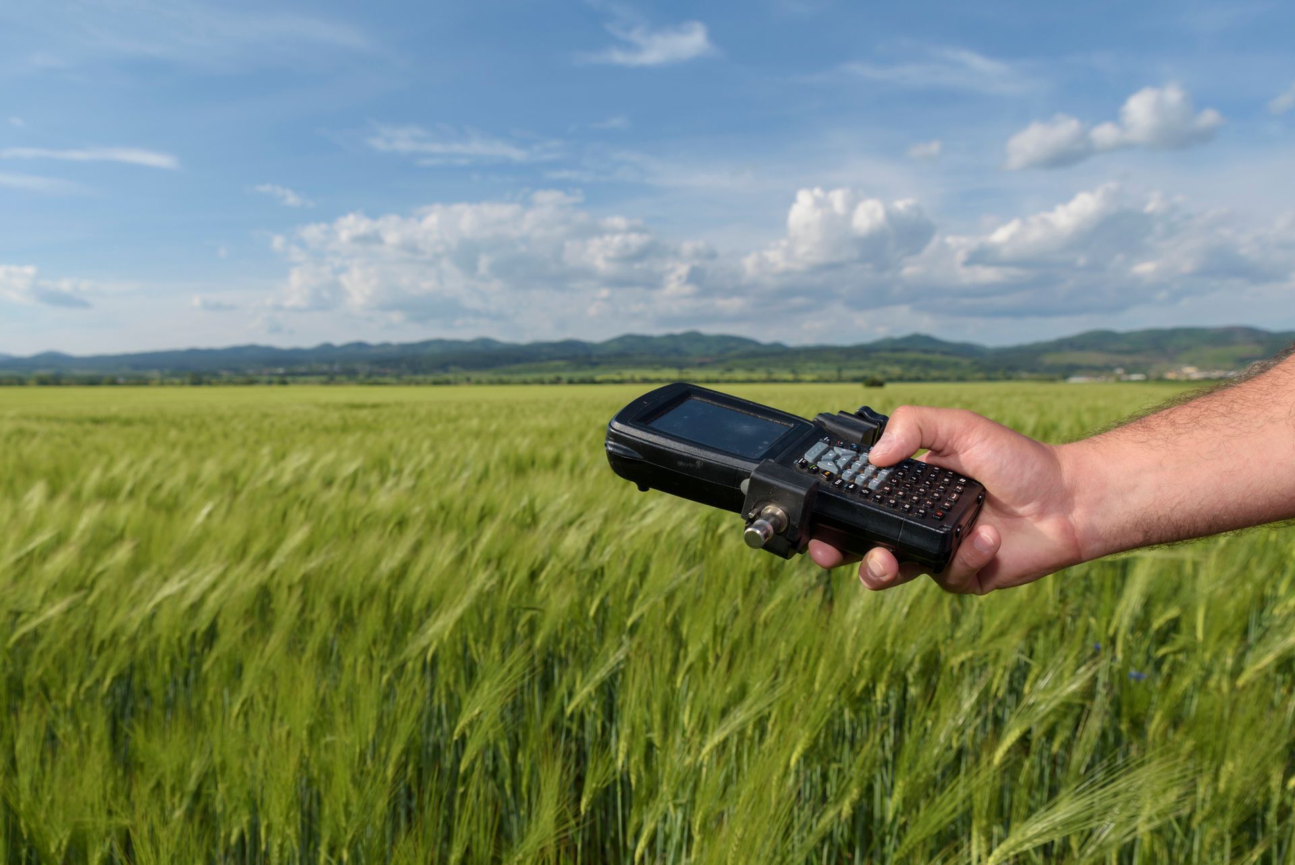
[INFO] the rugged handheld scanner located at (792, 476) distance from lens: 44 cm.
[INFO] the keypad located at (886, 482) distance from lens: 46 cm.
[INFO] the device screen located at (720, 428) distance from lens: 49 cm.
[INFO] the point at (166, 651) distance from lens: 63 cm.
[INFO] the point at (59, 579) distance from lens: 74 cm.
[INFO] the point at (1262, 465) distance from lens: 47 cm.
